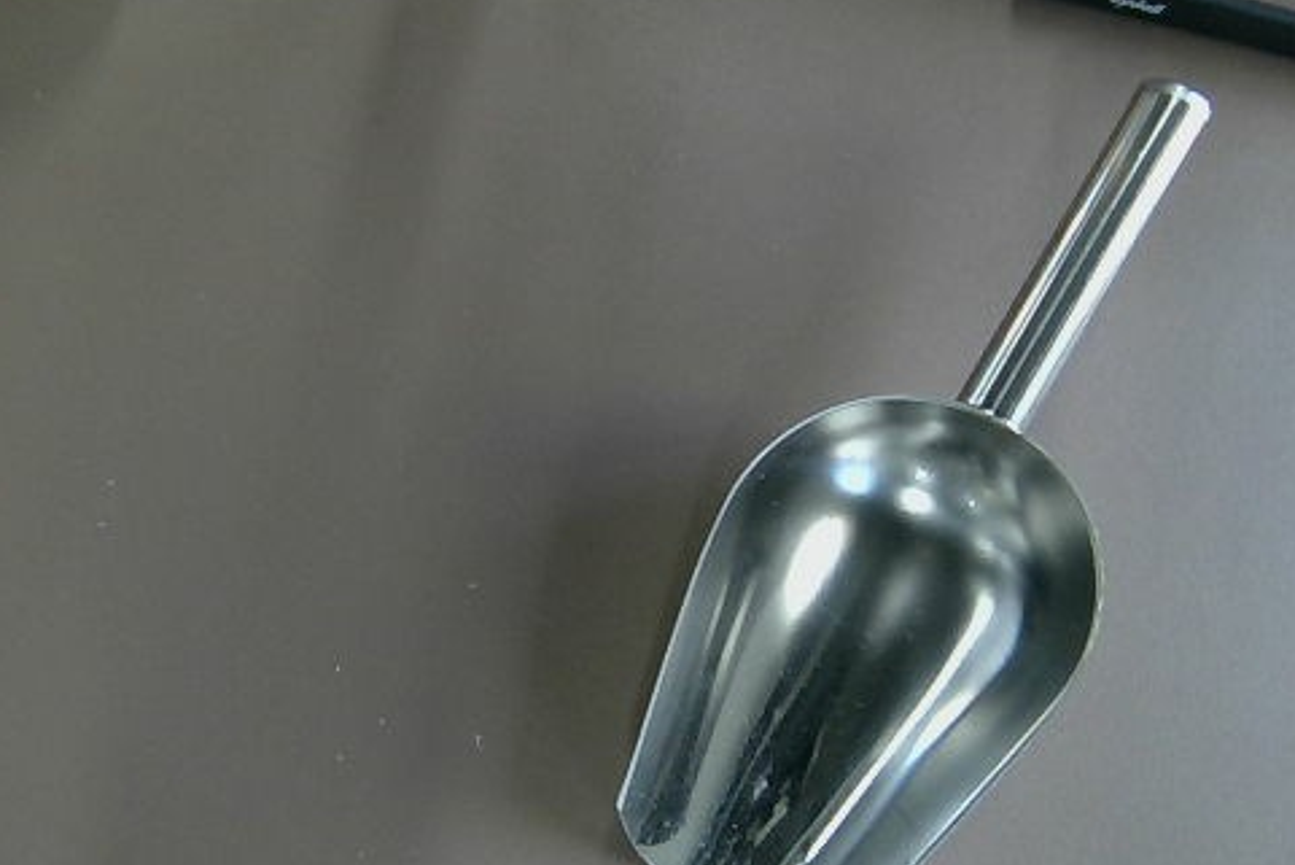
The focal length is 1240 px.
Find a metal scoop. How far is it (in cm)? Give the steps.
Location: (889, 613)
Edges: (828, 413), (1098, 600)
Apparent size = sqrt((1098 - 828)^2 + (600 - 413)^2) = 328 px
Physical size: about 8.0 cm
Depth = focal length * physical size / apparent size = 1240 * 8.0 / 328 = 30.2 cm
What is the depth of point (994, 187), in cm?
35.9
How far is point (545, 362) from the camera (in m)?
0.35
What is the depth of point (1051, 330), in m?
0.31
